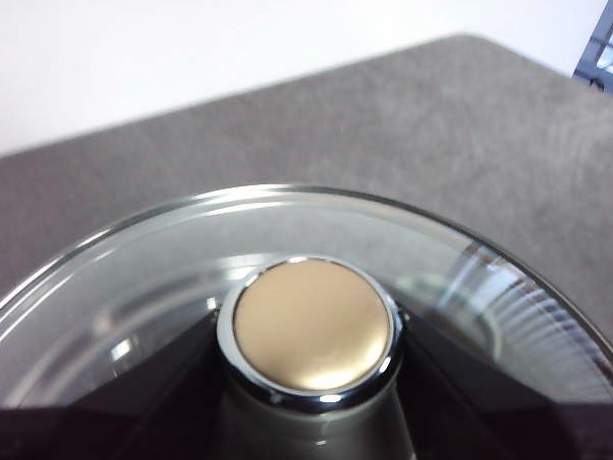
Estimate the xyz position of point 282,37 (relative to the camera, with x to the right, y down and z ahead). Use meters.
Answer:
(-0.036, -0.284, 0.678)

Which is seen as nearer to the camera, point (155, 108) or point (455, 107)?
point (155, 108)

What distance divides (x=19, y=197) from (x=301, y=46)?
0.445 m

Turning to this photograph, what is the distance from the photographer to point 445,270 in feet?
0.574

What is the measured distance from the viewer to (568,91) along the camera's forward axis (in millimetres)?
774

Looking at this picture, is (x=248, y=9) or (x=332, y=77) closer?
(x=248, y=9)

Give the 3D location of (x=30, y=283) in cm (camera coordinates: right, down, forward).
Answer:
(-9.5, 1.8, 16.0)

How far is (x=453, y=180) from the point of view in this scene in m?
0.568

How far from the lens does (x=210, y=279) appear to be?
17.8 centimetres

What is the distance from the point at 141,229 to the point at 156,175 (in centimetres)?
37.2

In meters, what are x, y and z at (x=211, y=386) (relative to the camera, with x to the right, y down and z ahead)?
(-0.022, 0.036, 0.106)

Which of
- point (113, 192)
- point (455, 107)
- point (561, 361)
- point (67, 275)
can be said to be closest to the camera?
point (561, 361)

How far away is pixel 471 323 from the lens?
0.160 meters

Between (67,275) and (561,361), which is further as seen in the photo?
(67,275)

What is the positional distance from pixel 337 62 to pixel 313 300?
0.739 m

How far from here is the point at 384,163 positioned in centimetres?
58.5

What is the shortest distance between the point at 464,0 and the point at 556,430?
987mm

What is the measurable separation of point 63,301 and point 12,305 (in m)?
0.015

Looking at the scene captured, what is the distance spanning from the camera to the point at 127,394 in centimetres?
8.4

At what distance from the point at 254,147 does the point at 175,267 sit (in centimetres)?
43.0

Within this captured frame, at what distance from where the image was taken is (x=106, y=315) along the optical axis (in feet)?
0.532

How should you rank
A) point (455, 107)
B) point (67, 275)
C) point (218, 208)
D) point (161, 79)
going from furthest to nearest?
point (455, 107) > point (161, 79) > point (218, 208) > point (67, 275)

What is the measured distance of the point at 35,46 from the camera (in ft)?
1.612
